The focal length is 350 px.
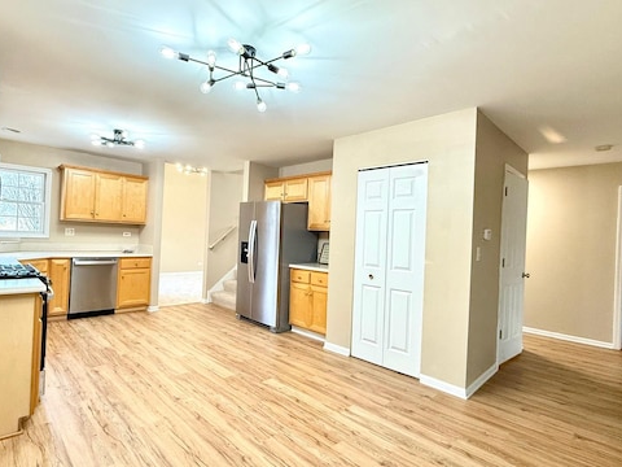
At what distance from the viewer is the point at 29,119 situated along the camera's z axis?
3.46 m

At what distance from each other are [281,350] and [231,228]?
327 centimetres

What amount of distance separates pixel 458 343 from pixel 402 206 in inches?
51.4

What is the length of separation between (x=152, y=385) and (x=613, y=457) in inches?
125

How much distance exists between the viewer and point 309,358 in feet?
12.1

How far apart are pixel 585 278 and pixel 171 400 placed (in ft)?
17.4

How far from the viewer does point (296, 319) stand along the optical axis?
15.2 ft

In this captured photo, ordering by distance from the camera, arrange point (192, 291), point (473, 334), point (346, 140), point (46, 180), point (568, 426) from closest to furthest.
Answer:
point (568, 426), point (473, 334), point (346, 140), point (46, 180), point (192, 291)

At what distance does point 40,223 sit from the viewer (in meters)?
4.71

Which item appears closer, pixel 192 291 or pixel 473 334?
pixel 473 334

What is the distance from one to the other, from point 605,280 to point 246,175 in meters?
5.08

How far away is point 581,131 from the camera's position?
3598 mm

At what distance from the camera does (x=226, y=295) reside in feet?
19.5

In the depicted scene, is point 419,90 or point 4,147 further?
point 4,147

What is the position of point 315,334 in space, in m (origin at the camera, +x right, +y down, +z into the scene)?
(0.04, 1.28, 4.46)

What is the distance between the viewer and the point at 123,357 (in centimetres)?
328

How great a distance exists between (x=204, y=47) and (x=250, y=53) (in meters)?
0.33

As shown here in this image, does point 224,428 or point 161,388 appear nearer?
point 224,428

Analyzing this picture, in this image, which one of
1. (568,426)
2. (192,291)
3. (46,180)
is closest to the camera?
(568,426)

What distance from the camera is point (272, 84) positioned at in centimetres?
229

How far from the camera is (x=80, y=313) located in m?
4.57

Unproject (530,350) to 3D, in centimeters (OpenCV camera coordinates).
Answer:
(266, 144, 455)

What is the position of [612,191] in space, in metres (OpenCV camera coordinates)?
(3.82, -0.54, 4.87)
